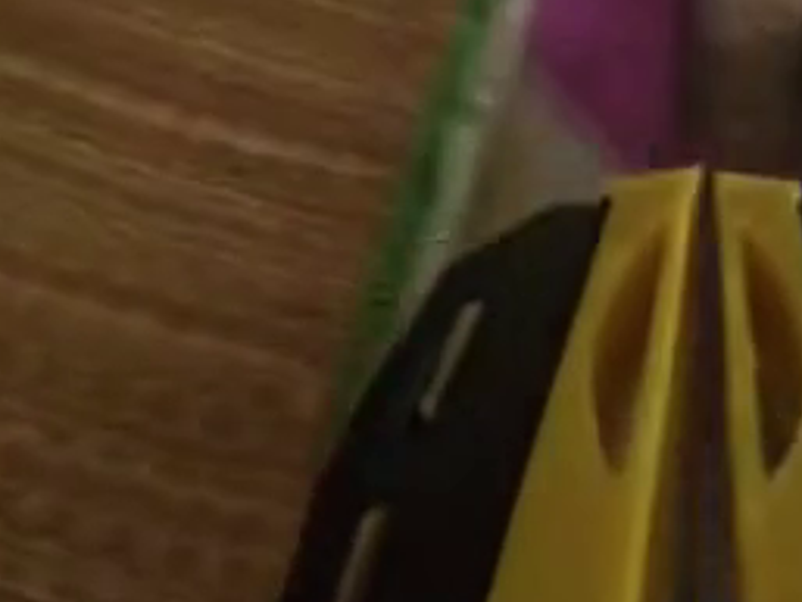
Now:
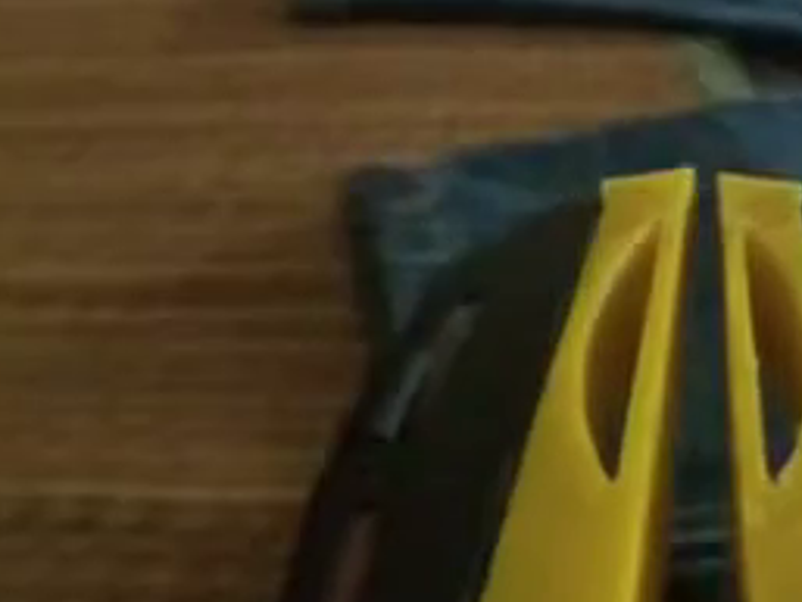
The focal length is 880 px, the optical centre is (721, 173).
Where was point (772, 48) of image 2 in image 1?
hidden
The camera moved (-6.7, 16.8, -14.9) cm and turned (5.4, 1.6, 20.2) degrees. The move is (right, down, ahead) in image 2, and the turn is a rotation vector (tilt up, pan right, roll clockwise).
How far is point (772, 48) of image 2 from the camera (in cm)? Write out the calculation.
Same point in image 1: hidden, so can't triangulate
Depth ~ 40.8 cm
